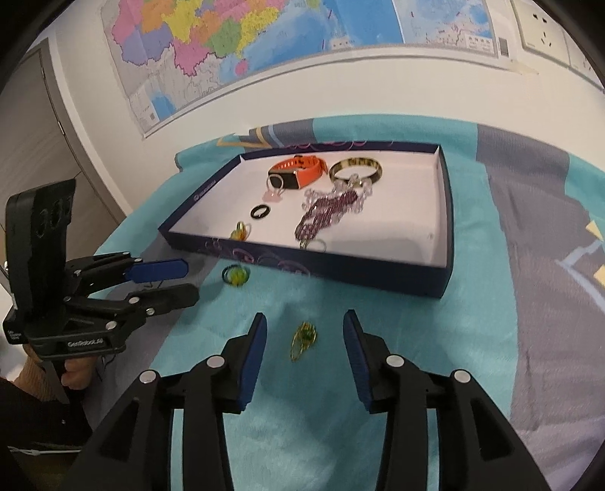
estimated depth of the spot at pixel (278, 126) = 36.2 cm
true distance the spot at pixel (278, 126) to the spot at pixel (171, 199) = 24.9 cm
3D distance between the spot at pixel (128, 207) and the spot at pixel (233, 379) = 154.9 cm
